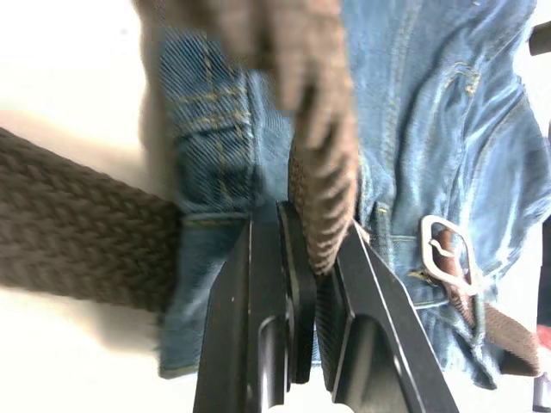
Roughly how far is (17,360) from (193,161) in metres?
0.062

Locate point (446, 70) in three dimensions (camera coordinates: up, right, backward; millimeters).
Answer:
(83, 106, -205)

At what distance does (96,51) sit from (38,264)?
5.4cm

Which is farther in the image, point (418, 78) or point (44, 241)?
point (418, 78)

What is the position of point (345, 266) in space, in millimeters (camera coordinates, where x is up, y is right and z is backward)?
(-12, 13, -63)

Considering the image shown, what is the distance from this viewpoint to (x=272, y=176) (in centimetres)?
10.2

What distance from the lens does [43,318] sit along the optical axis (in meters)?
0.078

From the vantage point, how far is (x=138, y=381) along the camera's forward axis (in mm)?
91

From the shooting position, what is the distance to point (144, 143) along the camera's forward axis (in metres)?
0.093

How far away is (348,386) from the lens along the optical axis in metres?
0.065

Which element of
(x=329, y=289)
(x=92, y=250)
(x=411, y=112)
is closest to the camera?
(x=329, y=289)

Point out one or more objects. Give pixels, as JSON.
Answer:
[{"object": "belt strap", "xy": [323, 198]}]

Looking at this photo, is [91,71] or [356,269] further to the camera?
[91,71]

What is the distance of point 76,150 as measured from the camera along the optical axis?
0.082 m

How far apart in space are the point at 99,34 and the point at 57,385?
0.087m

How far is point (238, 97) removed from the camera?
96 mm

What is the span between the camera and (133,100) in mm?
91

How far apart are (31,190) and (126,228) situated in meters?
0.023
